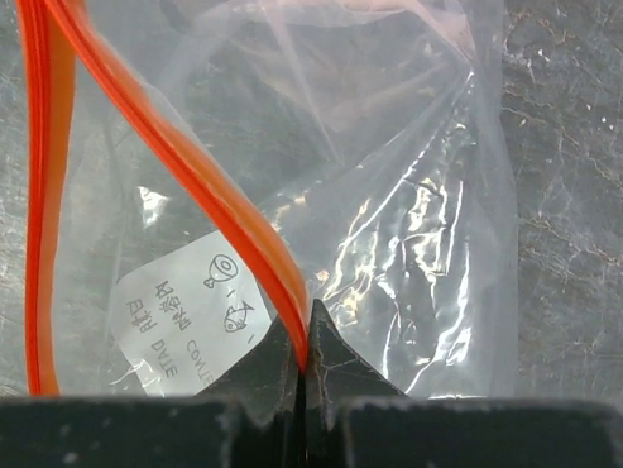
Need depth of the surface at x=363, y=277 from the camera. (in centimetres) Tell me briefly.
The z-distance from the camera to the surface at x=363, y=277 is 30.1 cm.

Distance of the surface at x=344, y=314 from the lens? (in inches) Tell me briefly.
The surface at x=344, y=314 has a depth from the camera of 11.8 in.

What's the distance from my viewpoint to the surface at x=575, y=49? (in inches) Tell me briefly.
The surface at x=575, y=49 has a depth from the camera of 12.1 in.

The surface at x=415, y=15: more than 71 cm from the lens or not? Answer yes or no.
no

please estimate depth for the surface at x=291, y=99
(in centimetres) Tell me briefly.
The range from the camera to the surface at x=291, y=99 is 28.5 cm.

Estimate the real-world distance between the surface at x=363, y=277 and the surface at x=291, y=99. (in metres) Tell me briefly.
The distance of the surface at x=363, y=277 from the surface at x=291, y=99 is about 0.113 m.

